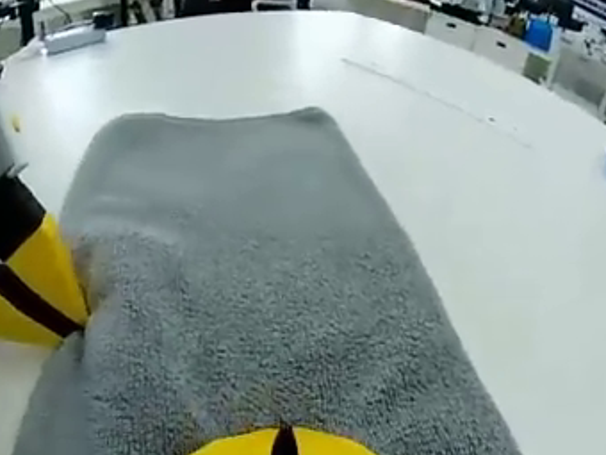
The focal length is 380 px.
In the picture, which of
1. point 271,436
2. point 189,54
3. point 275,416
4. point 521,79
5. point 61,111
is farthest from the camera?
point 521,79

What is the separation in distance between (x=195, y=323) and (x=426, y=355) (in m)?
0.091

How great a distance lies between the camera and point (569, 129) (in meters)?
0.521

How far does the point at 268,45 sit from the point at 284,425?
561mm

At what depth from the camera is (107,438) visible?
9.7 centimetres

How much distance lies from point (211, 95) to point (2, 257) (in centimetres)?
28.1

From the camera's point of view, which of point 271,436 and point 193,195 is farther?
point 193,195

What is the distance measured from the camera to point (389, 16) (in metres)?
2.716

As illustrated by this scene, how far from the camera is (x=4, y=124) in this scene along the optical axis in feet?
0.309

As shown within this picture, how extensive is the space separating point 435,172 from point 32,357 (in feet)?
0.942

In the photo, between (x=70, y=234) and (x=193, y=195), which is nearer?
(x=70, y=234)

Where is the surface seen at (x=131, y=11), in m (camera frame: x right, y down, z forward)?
(-0.977, -1.315, 1.803)

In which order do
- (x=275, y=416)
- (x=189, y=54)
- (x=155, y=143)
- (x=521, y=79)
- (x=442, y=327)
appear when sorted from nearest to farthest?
1. (x=275, y=416)
2. (x=442, y=327)
3. (x=155, y=143)
4. (x=189, y=54)
5. (x=521, y=79)

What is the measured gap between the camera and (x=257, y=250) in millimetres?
174

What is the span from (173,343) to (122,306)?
0.090 feet

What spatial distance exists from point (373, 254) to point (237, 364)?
0.274 ft

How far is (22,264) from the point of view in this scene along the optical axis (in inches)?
4.19

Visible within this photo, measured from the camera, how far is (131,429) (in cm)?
10.0

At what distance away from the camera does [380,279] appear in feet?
0.540

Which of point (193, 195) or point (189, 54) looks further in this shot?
point (189, 54)

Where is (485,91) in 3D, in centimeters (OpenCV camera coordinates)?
(30.6, -23.0, 54.8)

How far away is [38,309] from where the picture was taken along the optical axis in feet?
0.386

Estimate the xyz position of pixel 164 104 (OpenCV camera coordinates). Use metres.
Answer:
(-0.126, -0.117, 0.322)
